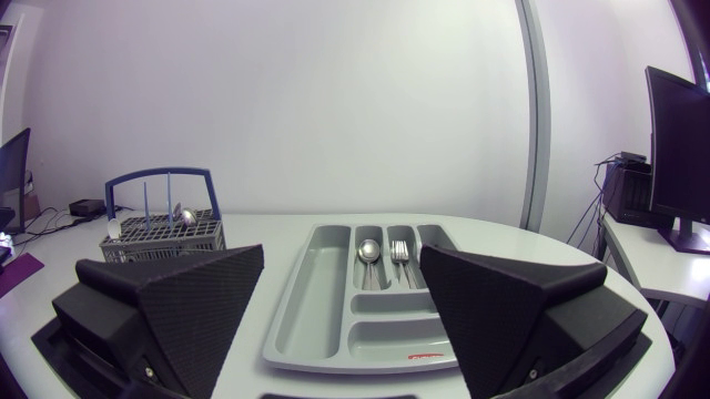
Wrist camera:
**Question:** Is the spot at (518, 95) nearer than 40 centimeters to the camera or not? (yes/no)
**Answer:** No

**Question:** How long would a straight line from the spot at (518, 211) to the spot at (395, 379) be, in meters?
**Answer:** 0.897 meters

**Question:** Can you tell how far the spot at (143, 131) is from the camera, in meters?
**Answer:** 0.744 meters

